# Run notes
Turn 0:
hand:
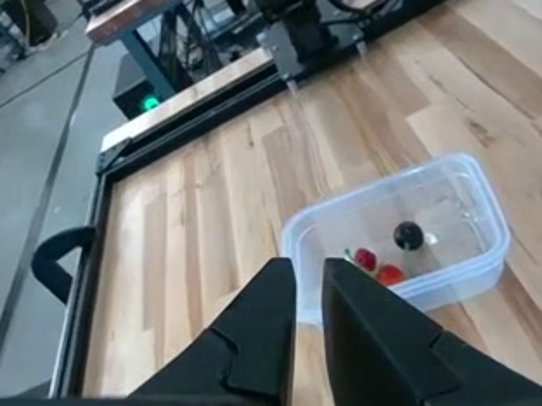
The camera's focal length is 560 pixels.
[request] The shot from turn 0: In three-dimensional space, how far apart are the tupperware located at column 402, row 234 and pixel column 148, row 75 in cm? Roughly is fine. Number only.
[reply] 156
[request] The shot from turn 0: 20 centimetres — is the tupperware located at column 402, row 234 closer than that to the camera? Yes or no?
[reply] no
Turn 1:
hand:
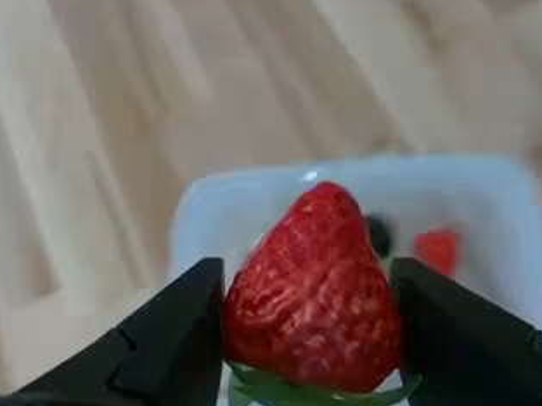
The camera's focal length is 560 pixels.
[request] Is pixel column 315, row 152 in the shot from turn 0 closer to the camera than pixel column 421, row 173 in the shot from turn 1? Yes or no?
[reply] no
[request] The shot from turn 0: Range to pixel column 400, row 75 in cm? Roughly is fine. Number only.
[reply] 68
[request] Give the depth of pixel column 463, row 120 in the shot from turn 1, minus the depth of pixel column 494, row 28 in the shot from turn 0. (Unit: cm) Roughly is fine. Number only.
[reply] -32
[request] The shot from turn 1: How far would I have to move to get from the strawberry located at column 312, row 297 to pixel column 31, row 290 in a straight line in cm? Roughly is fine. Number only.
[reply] 29
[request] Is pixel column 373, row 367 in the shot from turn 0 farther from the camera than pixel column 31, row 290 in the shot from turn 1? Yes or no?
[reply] no
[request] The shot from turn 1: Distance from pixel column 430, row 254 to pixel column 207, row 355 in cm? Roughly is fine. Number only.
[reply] 24
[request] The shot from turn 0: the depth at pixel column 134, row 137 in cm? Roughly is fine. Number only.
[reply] 91
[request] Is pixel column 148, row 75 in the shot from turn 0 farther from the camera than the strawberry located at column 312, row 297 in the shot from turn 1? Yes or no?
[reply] yes
